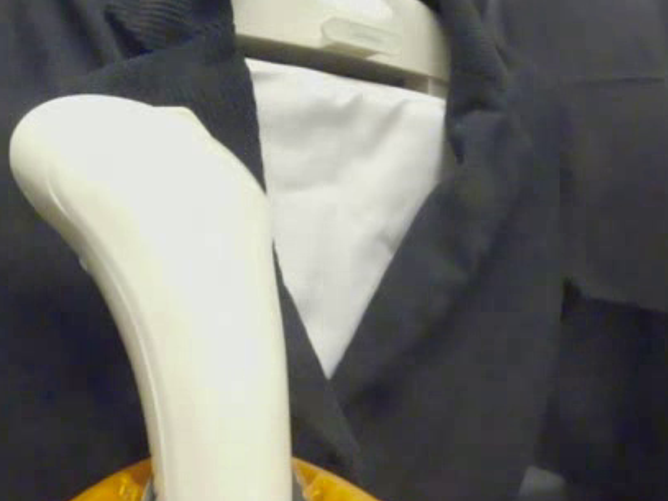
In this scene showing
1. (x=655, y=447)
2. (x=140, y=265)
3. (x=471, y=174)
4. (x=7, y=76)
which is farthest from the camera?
(x=655, y=447)

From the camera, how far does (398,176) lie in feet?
0.81

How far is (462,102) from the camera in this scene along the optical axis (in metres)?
0.27

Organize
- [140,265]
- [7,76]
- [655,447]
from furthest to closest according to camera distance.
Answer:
[655,447] → [7,76] → [140,265]

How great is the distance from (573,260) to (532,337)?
0.56 metres

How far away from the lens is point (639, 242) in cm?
66.8

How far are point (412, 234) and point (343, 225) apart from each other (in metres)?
0.03

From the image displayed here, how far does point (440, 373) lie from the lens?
25.4cm

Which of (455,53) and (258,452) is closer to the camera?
(258,452)

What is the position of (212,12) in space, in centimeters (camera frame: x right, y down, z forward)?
(-4.6, -11.3, 19.3)

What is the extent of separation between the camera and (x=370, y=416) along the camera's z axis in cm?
24.0

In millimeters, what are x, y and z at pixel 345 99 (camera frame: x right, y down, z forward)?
(7, -78, 232)

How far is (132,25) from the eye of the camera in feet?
0.57

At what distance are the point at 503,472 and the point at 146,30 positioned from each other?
31.9 cm

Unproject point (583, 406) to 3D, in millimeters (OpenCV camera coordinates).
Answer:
(445, 300, 804)

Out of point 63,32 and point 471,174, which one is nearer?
point 63,32

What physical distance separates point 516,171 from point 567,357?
71.9cm

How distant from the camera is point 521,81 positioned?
27.5 centimetres

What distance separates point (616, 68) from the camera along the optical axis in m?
0.70

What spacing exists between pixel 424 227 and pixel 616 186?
614mm

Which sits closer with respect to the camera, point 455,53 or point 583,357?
point 455,53

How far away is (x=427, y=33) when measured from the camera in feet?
0.92

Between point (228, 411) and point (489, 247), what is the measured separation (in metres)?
0.18
